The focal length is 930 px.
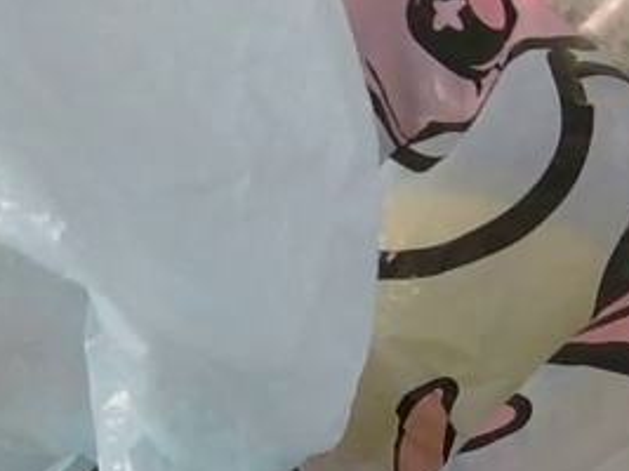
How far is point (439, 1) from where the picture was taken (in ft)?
0.667

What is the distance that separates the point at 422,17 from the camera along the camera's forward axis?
7.91 inches

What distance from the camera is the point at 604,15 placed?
0.207 m

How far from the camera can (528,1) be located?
8.08 inches

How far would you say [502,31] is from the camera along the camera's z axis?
20.0 centimetres
